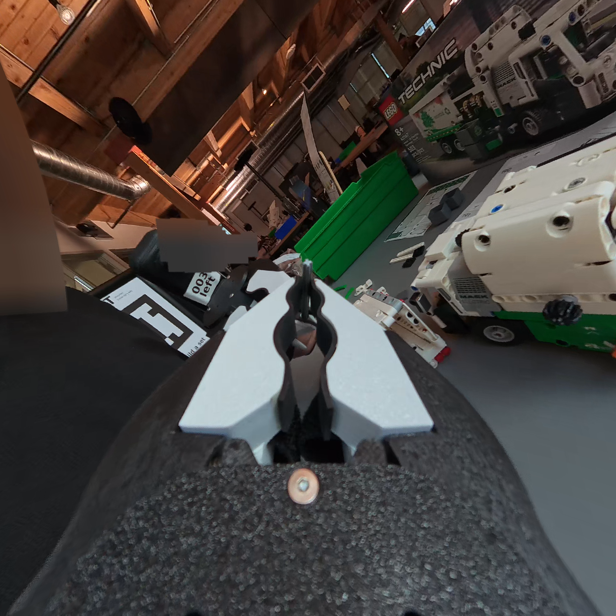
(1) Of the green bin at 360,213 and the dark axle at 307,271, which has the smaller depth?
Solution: the dark axle
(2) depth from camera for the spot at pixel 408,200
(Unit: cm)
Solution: Its depth is about 56.2 centimeters.
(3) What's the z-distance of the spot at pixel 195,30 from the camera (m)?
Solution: 3.114 meters or so.
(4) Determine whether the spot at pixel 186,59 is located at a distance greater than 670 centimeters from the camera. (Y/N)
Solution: N.
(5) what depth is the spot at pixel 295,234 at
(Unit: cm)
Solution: I'd say 298.9 centimeters.
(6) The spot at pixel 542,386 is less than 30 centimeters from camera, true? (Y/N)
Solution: Y.
